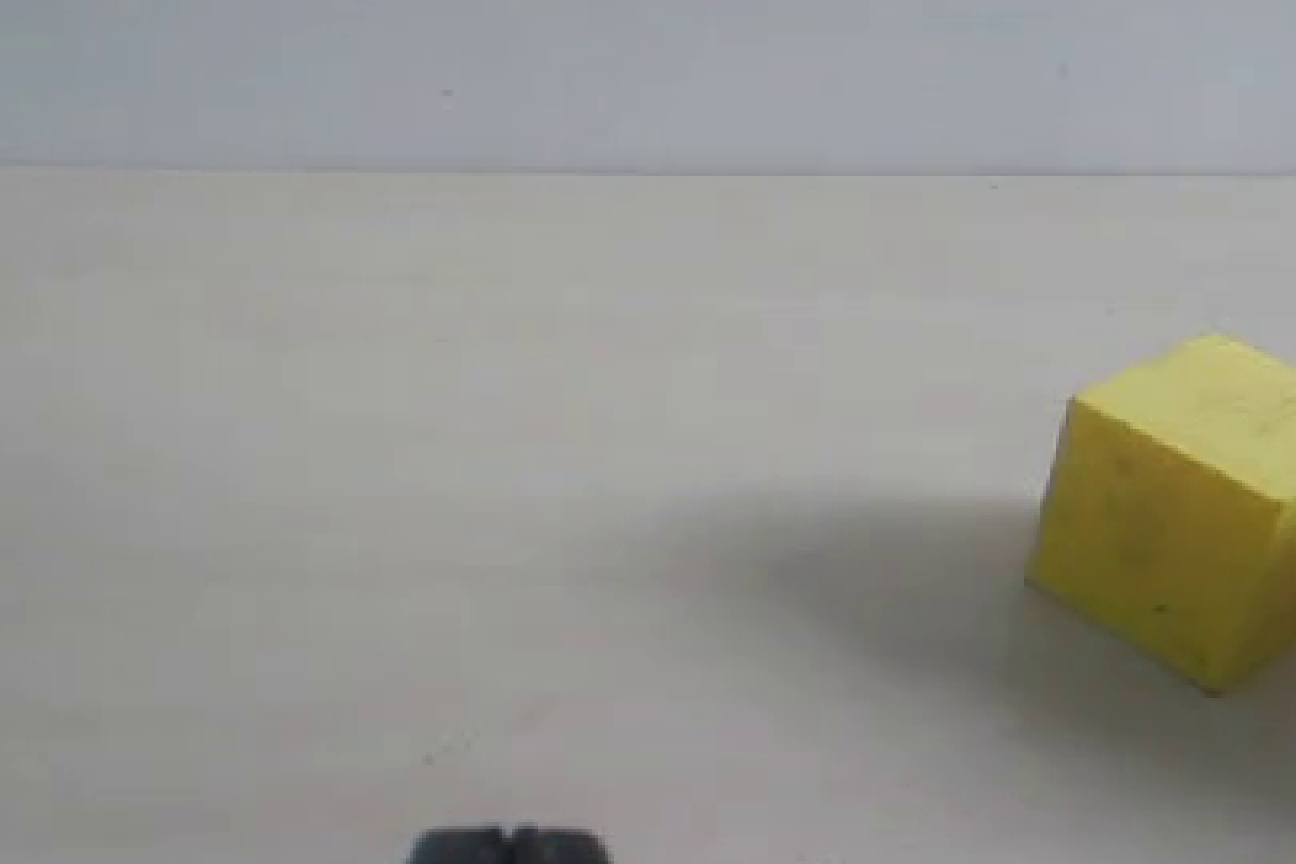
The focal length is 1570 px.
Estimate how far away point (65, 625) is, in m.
0.418
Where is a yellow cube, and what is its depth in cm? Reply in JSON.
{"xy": [1220, 494], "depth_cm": 37.5}
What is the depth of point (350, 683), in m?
0.400
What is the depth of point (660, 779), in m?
0.373
